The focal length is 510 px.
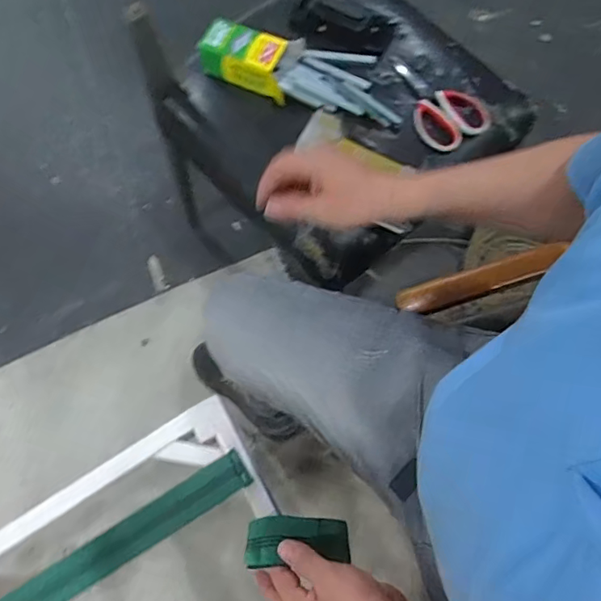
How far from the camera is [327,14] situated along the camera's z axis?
32.34 inches

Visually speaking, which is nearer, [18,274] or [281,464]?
[281,464]

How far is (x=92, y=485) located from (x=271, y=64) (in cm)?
63.4

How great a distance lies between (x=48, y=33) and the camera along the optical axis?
1.42 metres

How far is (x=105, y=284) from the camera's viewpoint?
1279 mm

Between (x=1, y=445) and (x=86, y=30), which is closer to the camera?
(x=1, y=445)

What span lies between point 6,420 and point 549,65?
1.66 metres

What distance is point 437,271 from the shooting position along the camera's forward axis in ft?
3.77

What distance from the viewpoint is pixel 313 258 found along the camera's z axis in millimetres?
707

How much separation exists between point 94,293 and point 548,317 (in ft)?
3.88

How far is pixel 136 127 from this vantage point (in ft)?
4.76

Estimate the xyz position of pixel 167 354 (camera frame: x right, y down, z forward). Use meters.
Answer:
(-0.292, 0.118, 1.129)

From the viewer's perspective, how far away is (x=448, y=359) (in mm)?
507

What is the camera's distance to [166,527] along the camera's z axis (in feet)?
2.07

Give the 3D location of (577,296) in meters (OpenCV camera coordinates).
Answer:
(0.161, -0.002, 0.295)

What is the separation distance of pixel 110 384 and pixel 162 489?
262 millimetres

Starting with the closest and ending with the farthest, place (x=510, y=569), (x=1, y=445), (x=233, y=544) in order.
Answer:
(x=510, y=569) → (x=233, y=544) → (x=1, y=445)

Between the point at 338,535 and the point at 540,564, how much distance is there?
286mm

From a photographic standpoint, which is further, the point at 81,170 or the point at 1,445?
the point at 81,170

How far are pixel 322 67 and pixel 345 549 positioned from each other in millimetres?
683

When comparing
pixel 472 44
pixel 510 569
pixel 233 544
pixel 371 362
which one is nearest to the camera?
pixel 510 569

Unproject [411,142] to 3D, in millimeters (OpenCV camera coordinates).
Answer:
(166, -235, 761)

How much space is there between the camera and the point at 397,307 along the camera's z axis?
611mm
